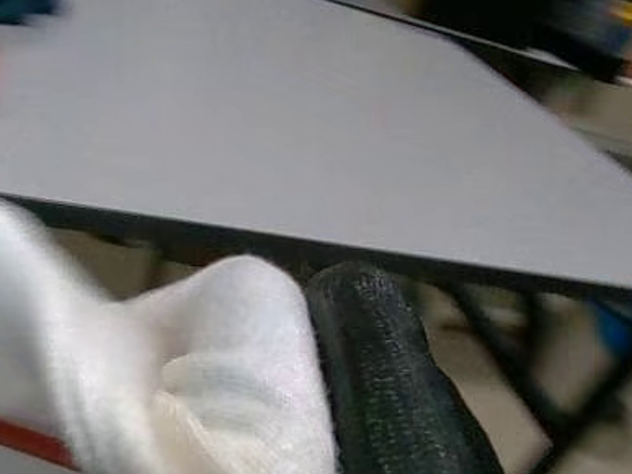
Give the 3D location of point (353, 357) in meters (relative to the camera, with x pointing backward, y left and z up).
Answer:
(-0.065, -0.004, -0.012)

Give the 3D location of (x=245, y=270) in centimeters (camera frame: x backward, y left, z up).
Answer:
(-7.7, 0.8, -0.4)

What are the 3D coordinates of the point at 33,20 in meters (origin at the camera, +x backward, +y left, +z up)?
(-0.482, 0.216, 0.166)

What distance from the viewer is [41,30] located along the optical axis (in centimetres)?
47.2

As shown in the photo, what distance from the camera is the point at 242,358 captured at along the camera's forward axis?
64mm

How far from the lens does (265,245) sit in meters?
0.36

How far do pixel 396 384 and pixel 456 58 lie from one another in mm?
852

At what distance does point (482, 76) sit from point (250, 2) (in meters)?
0.30

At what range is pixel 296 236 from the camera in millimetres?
367

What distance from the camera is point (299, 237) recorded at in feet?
1.21

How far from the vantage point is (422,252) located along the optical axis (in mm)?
407

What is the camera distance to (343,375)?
0.06 metres

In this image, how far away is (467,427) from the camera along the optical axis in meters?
0.06

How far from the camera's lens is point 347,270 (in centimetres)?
7.7
